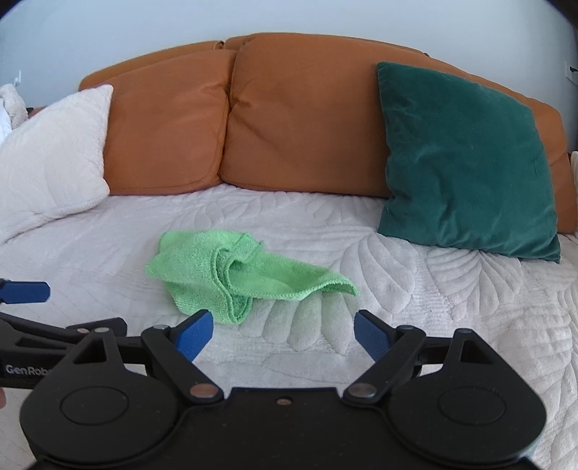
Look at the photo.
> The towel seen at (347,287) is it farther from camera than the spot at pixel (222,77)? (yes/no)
No
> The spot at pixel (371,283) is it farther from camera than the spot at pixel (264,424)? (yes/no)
Yes
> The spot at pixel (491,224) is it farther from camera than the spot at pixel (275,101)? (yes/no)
No
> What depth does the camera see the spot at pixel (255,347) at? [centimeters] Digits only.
21.5
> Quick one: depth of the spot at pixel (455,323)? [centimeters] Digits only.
22.2
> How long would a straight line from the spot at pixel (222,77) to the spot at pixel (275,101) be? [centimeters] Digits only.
17.3
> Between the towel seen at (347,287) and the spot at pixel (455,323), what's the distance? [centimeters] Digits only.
12.2
